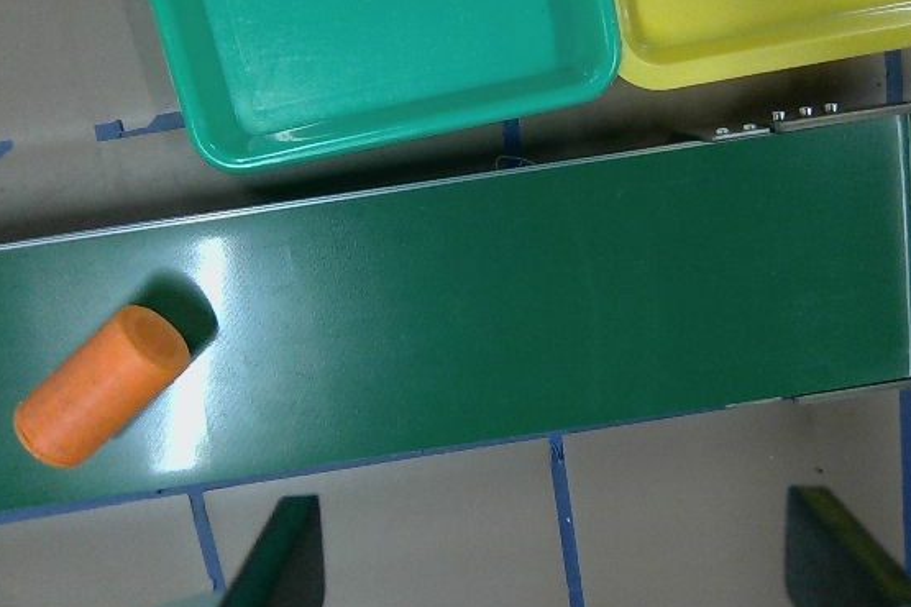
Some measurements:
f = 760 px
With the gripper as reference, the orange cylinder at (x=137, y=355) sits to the left.
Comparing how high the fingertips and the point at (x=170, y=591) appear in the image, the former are higher.
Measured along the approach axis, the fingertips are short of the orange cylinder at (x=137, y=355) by 9.0in.
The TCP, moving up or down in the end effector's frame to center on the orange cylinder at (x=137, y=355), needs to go 1.2in down.
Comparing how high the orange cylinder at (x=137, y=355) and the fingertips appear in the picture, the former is higher.
